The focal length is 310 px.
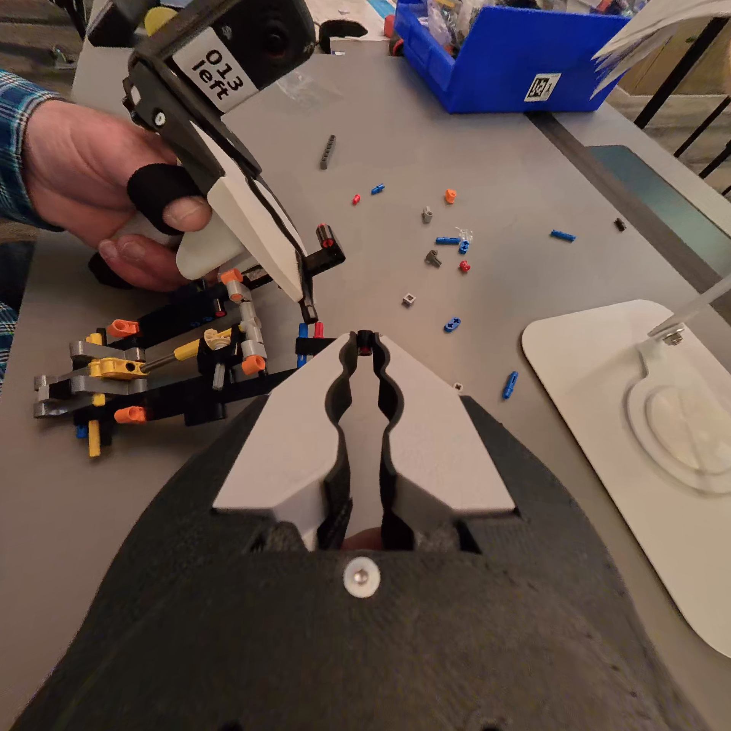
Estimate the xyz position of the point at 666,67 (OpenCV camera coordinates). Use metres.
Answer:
(2.108, -2.090, 2.148)

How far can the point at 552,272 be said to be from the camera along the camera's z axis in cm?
29.8

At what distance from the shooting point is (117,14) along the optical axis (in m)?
0.383

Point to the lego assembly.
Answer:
[166, 367]

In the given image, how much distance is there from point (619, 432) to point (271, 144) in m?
0.430

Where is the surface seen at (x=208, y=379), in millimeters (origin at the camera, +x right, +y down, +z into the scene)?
(-78, 7, 153)

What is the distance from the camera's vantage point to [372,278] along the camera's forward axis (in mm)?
267

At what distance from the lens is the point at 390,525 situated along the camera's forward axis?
0.575 feet

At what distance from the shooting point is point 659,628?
0.169 metres

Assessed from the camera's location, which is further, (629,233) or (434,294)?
(629,233)

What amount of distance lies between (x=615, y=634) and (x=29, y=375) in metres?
0.293

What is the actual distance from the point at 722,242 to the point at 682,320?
9.77 inches

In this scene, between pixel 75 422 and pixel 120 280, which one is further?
pixel 120 280

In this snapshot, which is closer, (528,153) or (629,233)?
(629,233)

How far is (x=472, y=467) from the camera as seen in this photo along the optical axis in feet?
0.237

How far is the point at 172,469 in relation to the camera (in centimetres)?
17.9

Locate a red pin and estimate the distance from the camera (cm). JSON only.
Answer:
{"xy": [364, 343], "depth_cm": 14.4}

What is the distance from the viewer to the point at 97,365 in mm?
151

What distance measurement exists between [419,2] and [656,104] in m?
1.461
